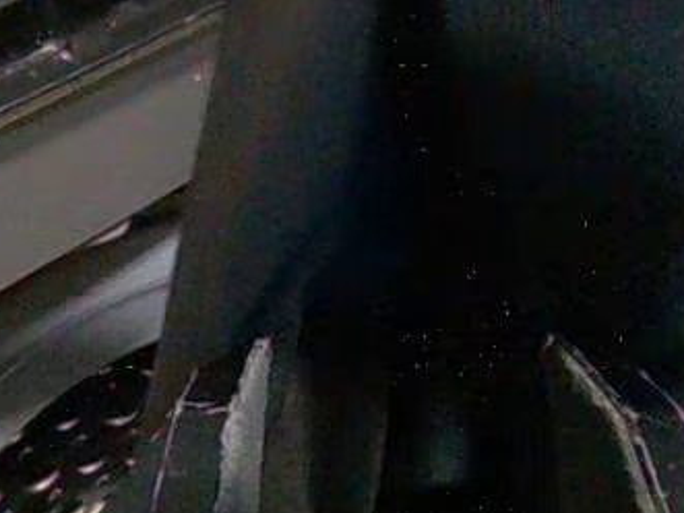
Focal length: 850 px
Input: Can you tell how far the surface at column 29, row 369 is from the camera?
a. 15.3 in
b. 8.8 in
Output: a.
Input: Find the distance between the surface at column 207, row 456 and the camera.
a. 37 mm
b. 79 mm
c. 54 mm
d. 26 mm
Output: b.
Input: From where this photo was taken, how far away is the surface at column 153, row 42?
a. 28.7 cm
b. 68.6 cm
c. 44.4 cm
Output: a.
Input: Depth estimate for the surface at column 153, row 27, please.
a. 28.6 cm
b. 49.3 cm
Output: a.
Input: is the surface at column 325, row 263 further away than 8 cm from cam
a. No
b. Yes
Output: b.
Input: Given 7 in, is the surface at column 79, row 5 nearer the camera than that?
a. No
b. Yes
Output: a.
